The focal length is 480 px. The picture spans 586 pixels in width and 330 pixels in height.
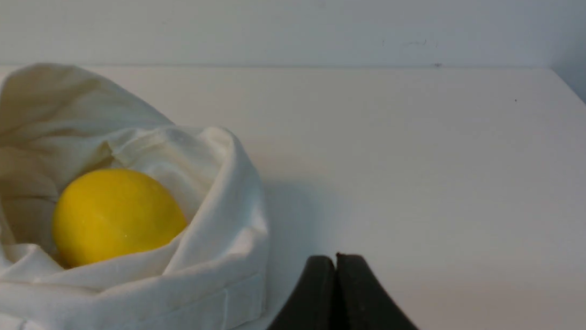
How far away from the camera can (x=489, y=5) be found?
0.528 meters

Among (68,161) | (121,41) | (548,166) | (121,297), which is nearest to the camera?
(121,297)

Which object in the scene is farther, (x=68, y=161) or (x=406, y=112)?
(x=406, y=112)

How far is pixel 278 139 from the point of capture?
1.421 ft

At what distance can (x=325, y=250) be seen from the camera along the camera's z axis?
0.328m

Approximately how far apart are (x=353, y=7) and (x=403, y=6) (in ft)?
0.180

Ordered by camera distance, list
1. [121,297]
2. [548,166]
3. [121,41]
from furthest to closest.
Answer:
1. [121,41]
2. [548,166]
3. [121,297]

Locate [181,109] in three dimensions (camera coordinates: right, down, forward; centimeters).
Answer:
(-10.7, -5.3, 46.8)

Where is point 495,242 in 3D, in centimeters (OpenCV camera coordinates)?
(14.4, 5.5, 34.2)

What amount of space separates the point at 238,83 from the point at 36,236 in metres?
0.264

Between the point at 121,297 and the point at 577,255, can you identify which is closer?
the point at 121,297

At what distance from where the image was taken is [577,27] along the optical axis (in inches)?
21.37

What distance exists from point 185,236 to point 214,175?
0.057 m

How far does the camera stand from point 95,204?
0.880ft

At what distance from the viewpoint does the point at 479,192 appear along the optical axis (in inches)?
15.24

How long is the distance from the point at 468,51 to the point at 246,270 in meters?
0.421

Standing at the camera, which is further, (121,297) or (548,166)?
(548,166)

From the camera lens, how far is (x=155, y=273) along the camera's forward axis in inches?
10.05

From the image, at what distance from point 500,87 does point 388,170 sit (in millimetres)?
226

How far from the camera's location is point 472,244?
340 mm

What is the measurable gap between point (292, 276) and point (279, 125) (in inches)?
7.09

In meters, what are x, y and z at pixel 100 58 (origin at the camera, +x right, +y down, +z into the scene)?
(-0.225, -0.125, 0.577)

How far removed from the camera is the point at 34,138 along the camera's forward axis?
31.1 cm
